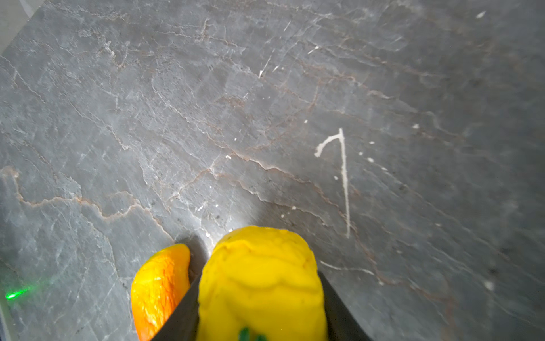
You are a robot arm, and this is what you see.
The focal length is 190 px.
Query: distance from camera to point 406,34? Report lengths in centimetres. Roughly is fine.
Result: 13
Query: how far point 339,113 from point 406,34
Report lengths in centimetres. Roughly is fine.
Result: 7
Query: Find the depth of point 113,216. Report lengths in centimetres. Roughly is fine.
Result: 17
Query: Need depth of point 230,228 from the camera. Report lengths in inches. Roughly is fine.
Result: 6
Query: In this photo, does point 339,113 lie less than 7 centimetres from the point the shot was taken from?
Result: no
